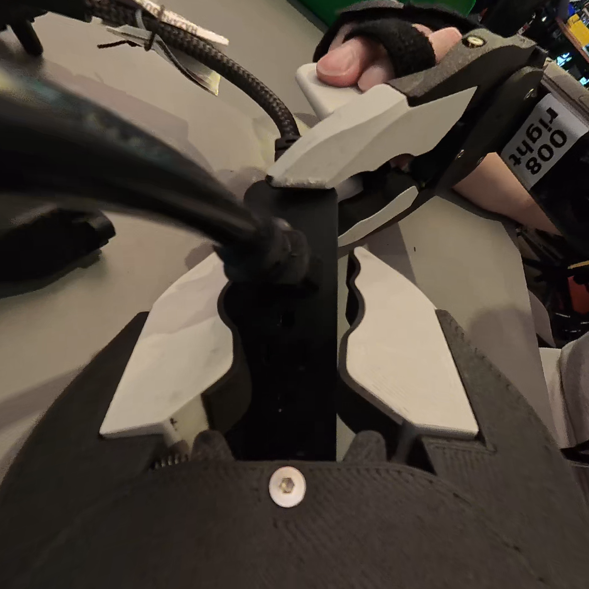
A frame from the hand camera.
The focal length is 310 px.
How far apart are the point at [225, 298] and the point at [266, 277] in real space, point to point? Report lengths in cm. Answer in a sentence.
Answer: distance from the point at [225, 298] to the point at [266, 277] is roughly 2.3 cm
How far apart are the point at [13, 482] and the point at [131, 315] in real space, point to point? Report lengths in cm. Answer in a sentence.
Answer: distance from the point at [13, 482] to the point at [131, 315] is roughly 8.1 cm
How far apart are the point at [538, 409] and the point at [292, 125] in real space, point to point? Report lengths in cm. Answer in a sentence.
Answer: distance from the point at [538, 409] to the point at [292, 125] is roughly 29.7 cm
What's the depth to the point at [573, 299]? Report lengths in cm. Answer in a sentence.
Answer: The camera is separated from the point at [573, 299] by 185.6 cm.
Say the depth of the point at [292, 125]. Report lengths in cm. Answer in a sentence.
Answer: The range from the camera to the point at [292, 125] is 12.6 cm.
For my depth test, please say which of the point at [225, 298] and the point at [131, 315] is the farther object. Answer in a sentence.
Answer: Comparing the point at [225, 298] with the point at [131, 315], the object at greater depth is the point at [131, 315].
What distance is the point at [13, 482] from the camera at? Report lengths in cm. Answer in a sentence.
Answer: The camera's distance to the point at [13, 482] comes out to 5.8 cm.
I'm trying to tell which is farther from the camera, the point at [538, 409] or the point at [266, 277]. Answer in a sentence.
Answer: Between the point at [266, 277] and the point at [538, 409], the one that lies farther from the camera is the point at [538, 409].
